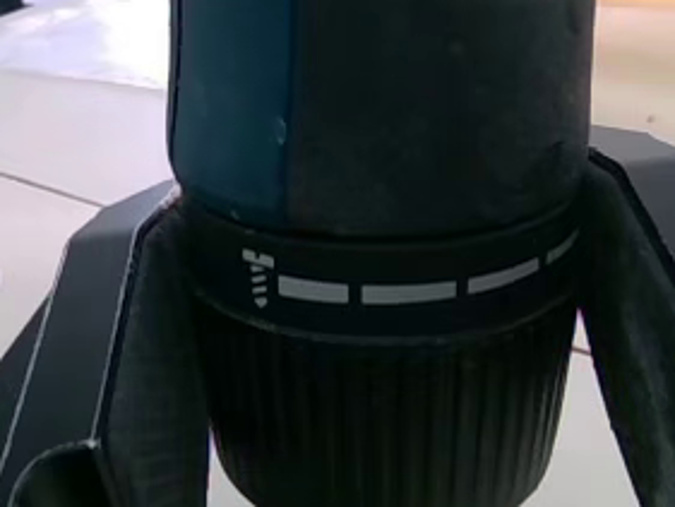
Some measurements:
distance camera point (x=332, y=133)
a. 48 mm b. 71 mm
b. 71 mm
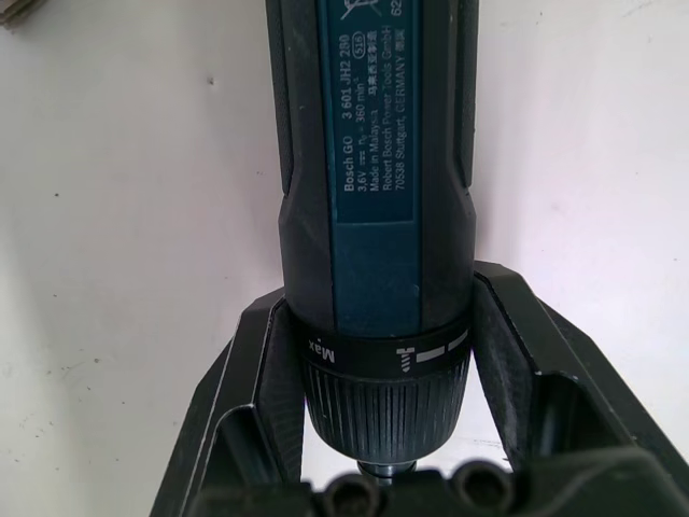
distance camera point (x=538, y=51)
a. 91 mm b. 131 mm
a. 91 mm
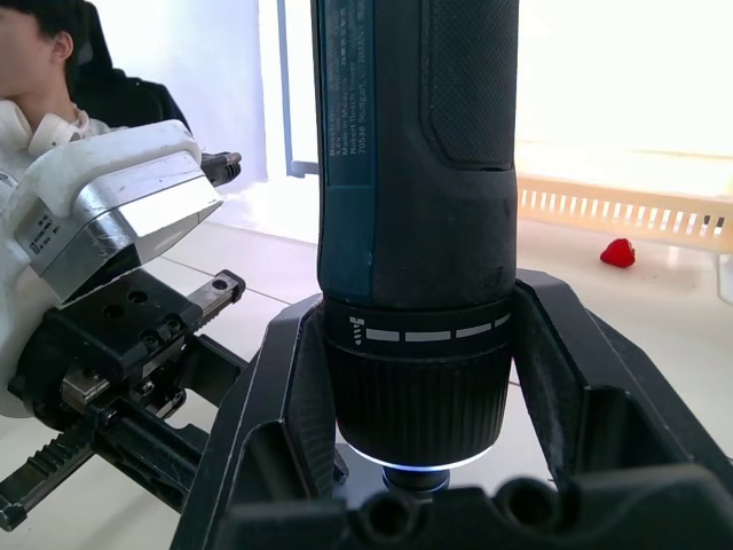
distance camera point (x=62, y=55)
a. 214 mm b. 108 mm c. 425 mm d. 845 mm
d. 845 mm
